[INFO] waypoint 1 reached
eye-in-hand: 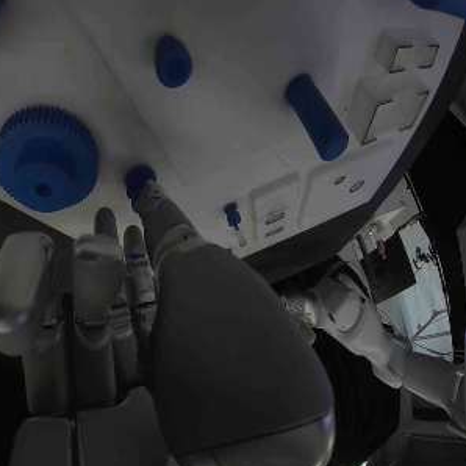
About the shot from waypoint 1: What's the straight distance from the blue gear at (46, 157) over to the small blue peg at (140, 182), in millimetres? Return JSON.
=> {"value_mm": 59}
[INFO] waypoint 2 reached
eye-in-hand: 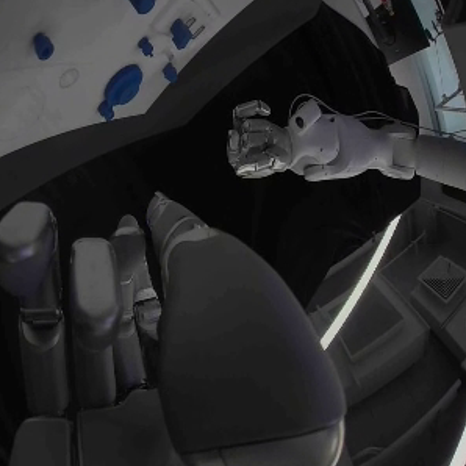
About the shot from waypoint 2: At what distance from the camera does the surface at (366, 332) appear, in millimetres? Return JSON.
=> {"value_mm": 2157}
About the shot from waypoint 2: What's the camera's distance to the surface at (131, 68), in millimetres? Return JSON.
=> {"value_mm": 230}
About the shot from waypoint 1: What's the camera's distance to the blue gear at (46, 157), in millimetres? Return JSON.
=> {"value_mm": 71}
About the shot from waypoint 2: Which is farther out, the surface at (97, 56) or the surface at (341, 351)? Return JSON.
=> {"value": "surface at (341, 351)"}
